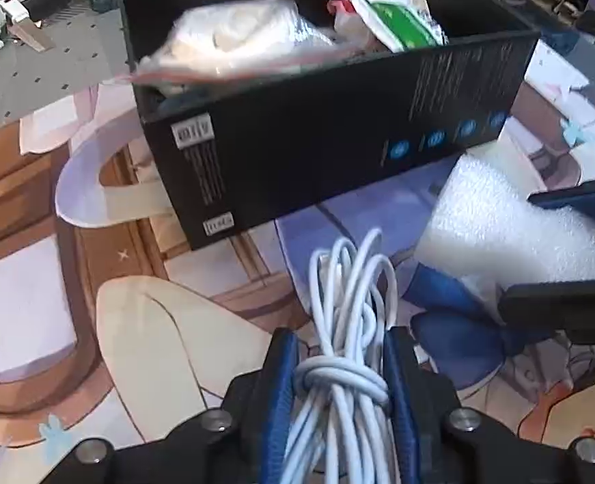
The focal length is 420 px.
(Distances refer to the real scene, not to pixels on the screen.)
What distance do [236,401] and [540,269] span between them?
97 mm

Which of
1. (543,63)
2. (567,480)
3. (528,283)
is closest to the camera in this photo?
(567,480)

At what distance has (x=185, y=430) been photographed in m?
0.08

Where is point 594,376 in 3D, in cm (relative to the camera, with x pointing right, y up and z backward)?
(12.5, -5.9, -14.0)

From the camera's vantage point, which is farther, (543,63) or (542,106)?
(543,63)

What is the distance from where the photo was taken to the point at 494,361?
0.485 feet

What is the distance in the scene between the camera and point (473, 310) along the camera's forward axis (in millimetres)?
160

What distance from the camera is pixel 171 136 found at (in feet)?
0.41

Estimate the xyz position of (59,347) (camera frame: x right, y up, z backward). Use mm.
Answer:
(-102, -45, -155)

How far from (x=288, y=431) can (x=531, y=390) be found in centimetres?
10.5

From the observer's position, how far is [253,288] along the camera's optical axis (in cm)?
16.9

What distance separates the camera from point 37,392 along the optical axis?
14.4 cm

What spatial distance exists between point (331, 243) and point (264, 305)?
4.0cm

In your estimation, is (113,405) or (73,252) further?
(73,252)

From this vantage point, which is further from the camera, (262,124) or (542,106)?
(542,106)

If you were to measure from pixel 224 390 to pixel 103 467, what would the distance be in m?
0.08

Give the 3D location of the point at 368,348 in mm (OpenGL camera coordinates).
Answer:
(19, -29, -112)

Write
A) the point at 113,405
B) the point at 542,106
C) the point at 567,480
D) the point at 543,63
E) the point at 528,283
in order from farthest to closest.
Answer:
the point at 543,63, the point at 542,106, the point at 113,405, the point at 528,283, the point at 567,480

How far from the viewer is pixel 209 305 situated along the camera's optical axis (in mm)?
165

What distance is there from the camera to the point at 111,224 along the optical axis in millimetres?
188

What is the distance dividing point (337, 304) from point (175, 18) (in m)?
0.17

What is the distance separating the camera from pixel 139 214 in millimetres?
191
